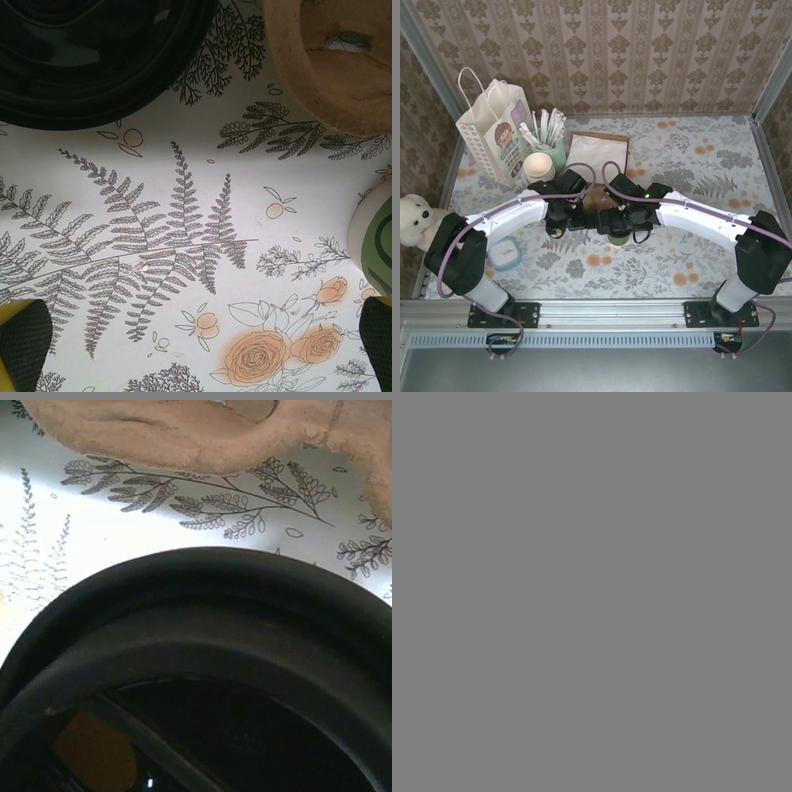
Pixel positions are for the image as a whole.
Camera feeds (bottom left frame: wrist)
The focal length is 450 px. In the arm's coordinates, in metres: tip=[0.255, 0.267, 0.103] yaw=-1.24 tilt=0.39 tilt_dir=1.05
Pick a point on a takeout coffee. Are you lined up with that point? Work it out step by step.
Takeout coffee: at (234, 715)
Spot straight below the gripper: (219, 782)
Error right in the picture ≈ 0.007 m
Error up in the picture ≈ 0.023 m
Picture right, in the arm's axes = (cos(yaw), sin(yaw)) = (cos(-1.24), sin(-1.24)) = (0.325, -0.946)
Picture up, in the arm's axes = (-sin(yaw), cos(yaw)) = (0.946, 0.325)
Move = error right · picture right + error up · picture up = 0.007 · (0.325, -0.946) + 0.023 · (0.946, 0.325) = (0.024, 0.001) m
Target = tip + move = (0.255, 0.267) + (0.024, 0.001) = (0.279, 0.268) m
Distance to move = √(0.024² + 0.001²) = 0.024 m
Lined up (within 0.02 m)? 0.024 ≥ 0.02, so no
